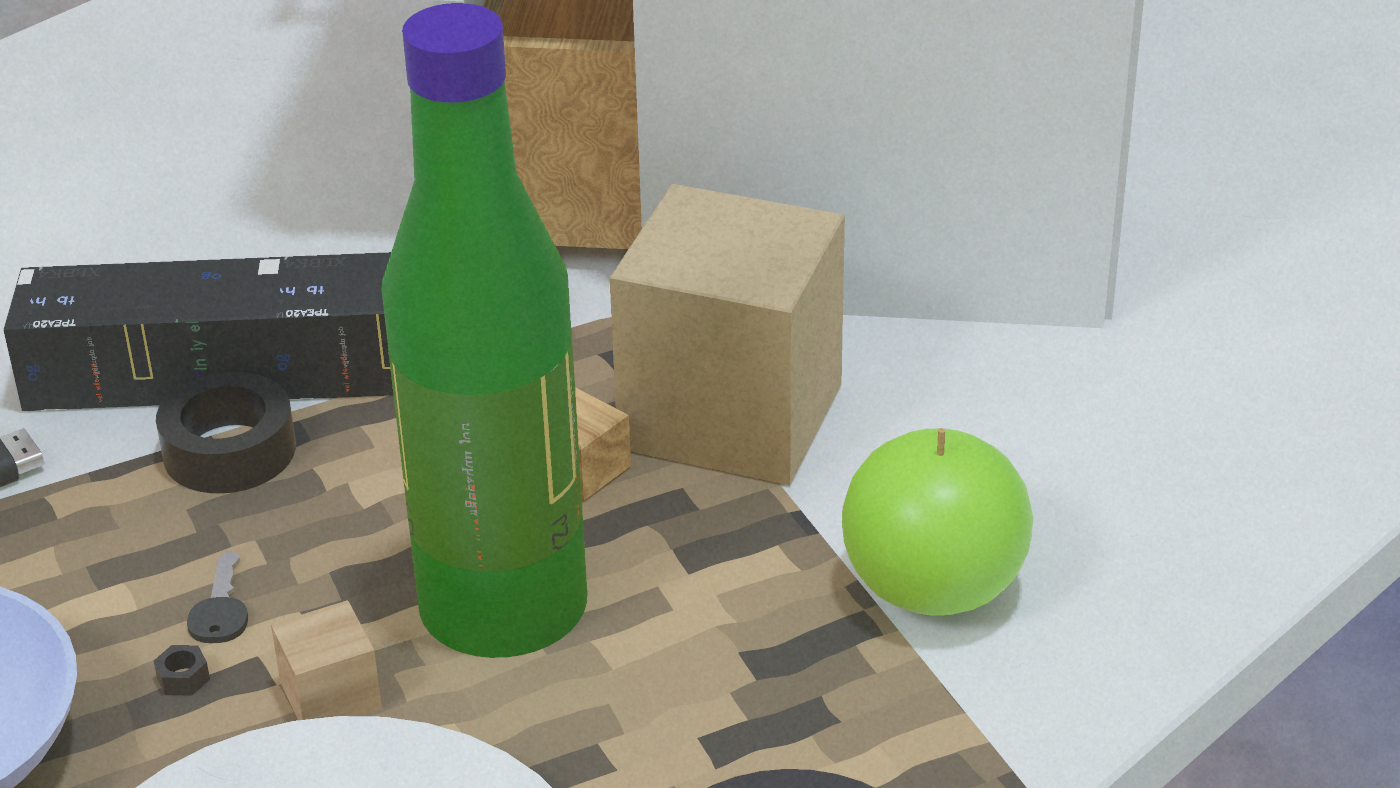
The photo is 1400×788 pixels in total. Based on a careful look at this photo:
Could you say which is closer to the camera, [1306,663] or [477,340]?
[477,340]

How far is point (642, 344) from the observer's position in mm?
936

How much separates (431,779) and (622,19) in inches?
19.16

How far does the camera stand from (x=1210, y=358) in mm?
1011

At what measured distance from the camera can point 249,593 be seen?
0.91m

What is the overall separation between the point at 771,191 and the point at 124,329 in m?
0.26

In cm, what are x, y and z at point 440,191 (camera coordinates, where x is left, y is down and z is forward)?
(8.0, -6.2, 78.4)

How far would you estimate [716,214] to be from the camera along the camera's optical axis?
95.3cm

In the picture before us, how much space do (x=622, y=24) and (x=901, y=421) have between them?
30.5 cm

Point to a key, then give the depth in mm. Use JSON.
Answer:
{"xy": [219, 608], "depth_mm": 902}

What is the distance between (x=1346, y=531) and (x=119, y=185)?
0.55 m

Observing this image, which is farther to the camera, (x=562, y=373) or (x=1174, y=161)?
(x=1174, y=161)

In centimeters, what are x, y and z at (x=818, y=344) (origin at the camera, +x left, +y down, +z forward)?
(-4.4, -1.8, 95.2)

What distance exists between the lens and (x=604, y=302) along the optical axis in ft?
3.44

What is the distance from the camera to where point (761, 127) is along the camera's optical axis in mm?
989

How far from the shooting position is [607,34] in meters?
1.19

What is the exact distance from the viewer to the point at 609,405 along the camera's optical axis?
37.45 inches

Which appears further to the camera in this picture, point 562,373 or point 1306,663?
point 1306,663
